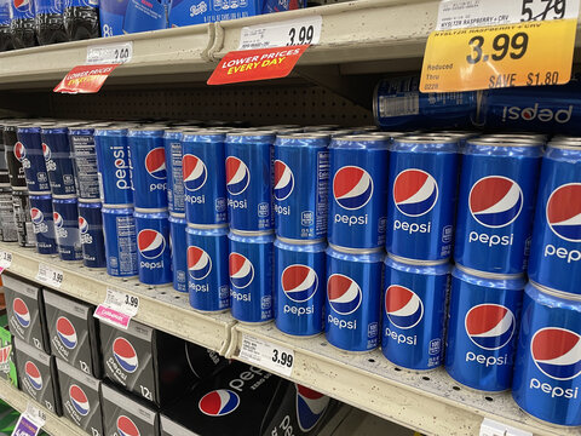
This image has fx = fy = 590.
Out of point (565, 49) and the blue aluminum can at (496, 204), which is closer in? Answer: point (565, 49)
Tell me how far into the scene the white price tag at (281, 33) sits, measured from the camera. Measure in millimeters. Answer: around 508 mm
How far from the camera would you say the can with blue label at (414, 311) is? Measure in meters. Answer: around 0.484 m
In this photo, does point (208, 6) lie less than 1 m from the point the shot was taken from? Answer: yes
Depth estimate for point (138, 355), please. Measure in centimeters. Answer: around 71.8 cm
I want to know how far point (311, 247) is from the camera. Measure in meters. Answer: around 0.532 m
